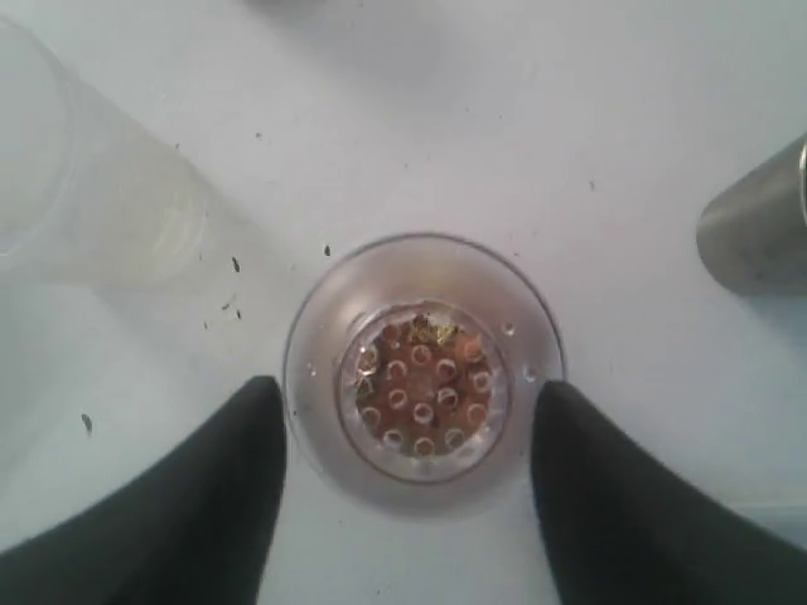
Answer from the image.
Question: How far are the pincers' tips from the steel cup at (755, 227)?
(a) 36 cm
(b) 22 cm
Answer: b

